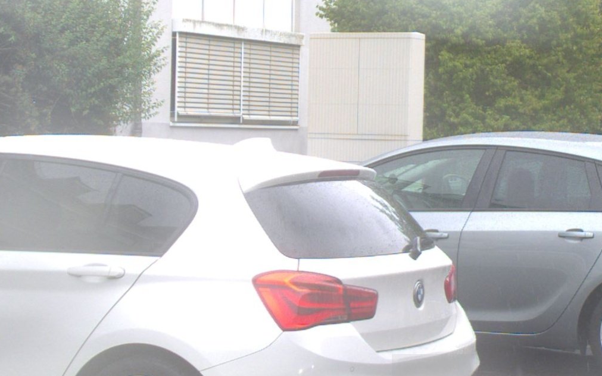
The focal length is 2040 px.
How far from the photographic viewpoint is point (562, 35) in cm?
2750

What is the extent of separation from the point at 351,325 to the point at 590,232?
5.04 metres

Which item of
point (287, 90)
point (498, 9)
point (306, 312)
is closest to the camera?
point (306, 312)

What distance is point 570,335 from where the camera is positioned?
12.3 m

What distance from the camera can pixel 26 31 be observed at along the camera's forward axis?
15713mm

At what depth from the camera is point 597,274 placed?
40.3 ft

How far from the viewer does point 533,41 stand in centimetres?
2733

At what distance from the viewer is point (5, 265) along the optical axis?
26.4 ft

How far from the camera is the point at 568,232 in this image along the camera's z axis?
486 inches

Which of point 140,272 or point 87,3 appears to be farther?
point 87,3

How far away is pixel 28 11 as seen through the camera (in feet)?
51.9

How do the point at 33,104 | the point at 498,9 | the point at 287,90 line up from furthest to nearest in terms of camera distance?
1. the point at 287,90
2. the point at 498,9
3. the point at 33,104

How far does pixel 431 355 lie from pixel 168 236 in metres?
1.15

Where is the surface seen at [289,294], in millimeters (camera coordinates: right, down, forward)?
(-41, 389, 7510)

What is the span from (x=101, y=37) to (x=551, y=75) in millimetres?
12438

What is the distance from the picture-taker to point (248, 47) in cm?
3017

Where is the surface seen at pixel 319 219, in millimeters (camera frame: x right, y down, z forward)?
(69, 118, 7712)

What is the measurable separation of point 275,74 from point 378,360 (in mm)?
23521

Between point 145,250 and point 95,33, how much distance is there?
26.2 ft

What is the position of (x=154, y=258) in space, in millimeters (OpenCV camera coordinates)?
(-565, 271, 7885)

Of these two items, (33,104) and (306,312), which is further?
(33,104)

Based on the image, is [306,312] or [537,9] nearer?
[306,312]

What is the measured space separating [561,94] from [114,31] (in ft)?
41.2
